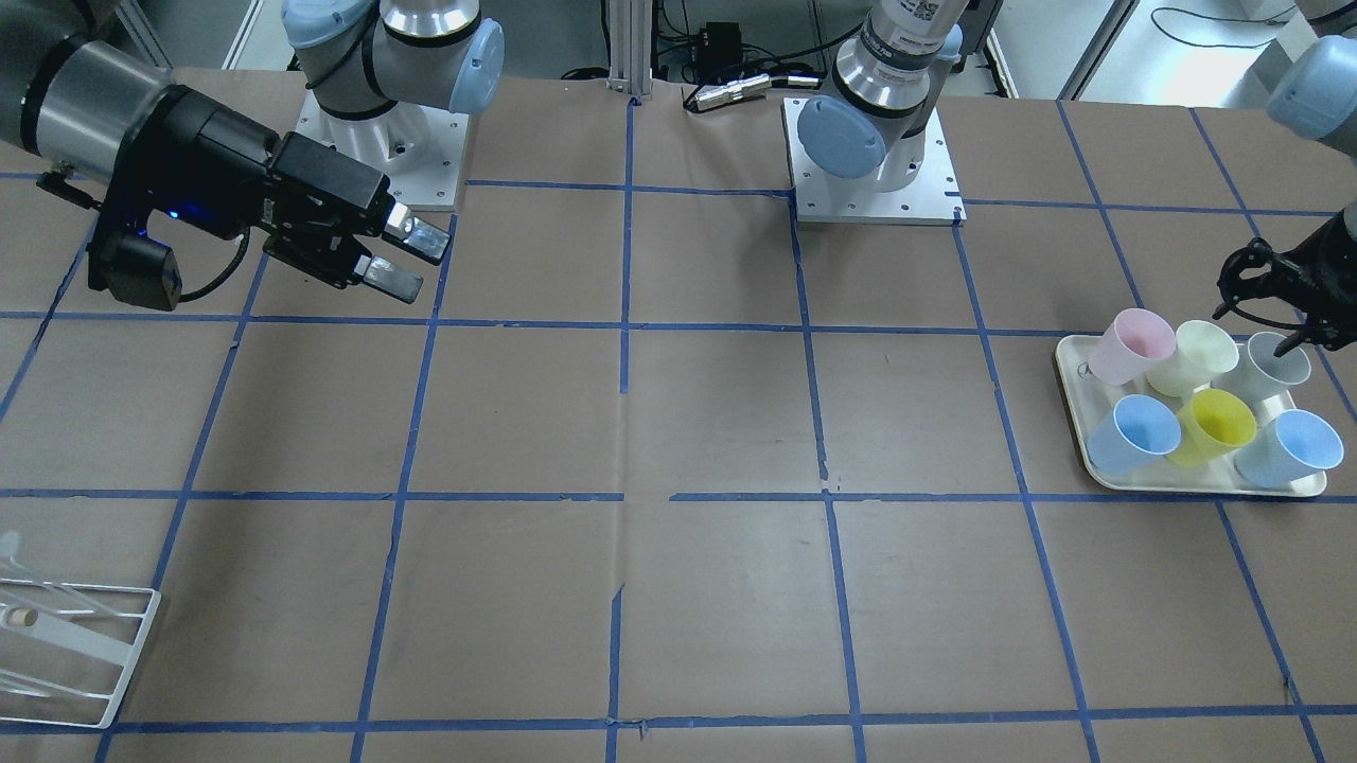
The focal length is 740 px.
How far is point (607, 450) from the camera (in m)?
0.876
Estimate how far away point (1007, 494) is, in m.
0.871
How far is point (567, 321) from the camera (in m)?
0.968
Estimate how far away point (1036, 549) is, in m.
0.838
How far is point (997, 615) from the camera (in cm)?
80.3
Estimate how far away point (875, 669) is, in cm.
77.0
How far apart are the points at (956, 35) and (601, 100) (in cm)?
52.8
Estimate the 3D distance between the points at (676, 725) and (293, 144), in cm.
61.0
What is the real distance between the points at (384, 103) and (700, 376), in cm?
56.6
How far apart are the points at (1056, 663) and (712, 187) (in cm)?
75.5
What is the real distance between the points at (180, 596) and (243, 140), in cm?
56.4
